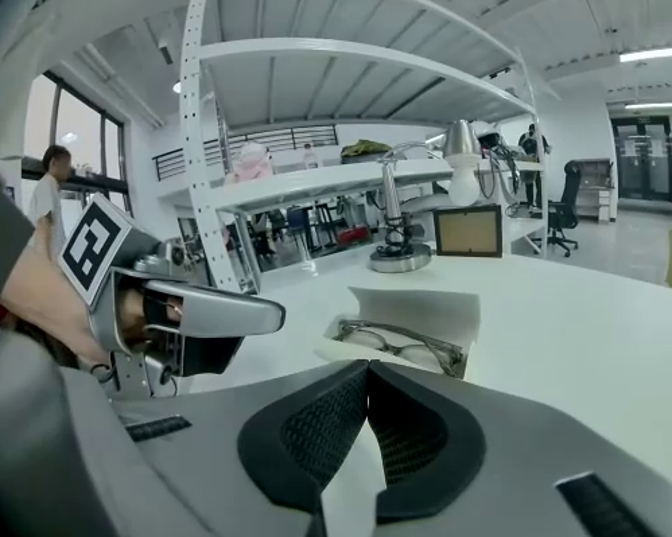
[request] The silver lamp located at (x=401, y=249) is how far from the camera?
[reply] approx. 44.3 cm
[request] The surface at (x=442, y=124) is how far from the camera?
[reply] approx. 116.6 cm
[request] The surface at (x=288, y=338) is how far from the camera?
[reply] approx. 28.8 cm
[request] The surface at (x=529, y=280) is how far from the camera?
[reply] approx. 23.3 cm
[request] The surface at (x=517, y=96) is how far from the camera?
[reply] approx. 67.9 cm
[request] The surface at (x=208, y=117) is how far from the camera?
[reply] approx. 469.8 cm
